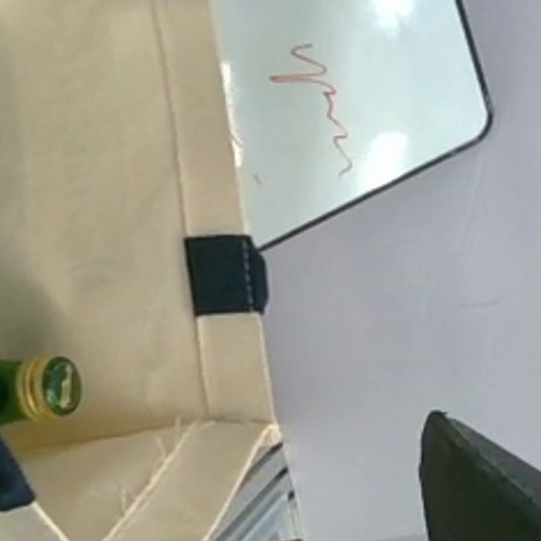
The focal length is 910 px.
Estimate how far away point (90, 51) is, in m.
0.39
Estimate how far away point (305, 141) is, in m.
0.78
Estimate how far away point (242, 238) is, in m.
0.38
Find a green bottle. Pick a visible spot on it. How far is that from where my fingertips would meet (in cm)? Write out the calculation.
Where the fingertips would meet: at (182, 438), depth ≈ 14.9 cm
Green bottle: at (37, 390), depth ≈ 36.5 cm
Forward = object depth - fingertip depth = 36.5 - 14.9 = 21.6 cm
Right of the fingertips ≈ -6.1 cm
Down from the fingertips ≈ 0.8 cm
Distance = sqrt(forward^2 + right^2 + down^2) = sqrt(21.6^2 + (-6.1)^2 + 0.8^2) = 22.5 cm
